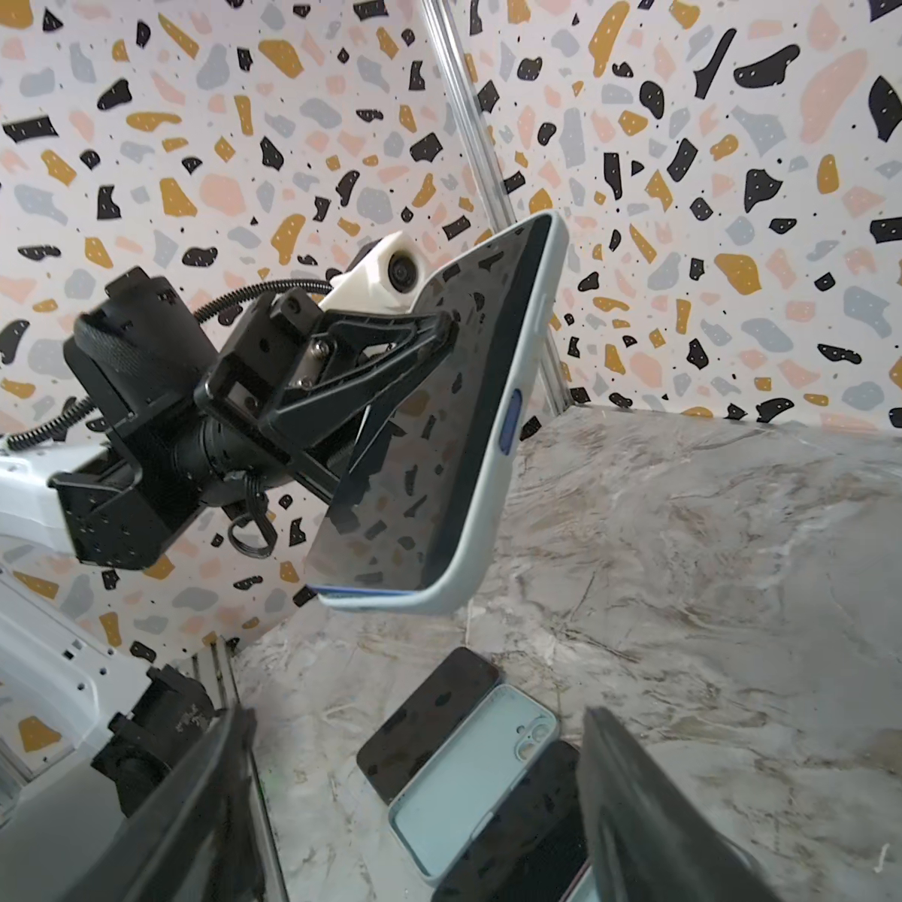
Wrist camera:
does moving the blue button to the phone case @ x=443, y=806 mean bringing it closer to the camera or farther from the camera? Farther
vertically in the picture, does the phone case @ x=443, y=806 go down or up to reach the blue button? Up
Answer left or right: which side of the hand is the blue button on in the photo? Right
Along the image's horizontal axis, which side of the phone case @ x=443, y=806 do the jaws fall on? Left
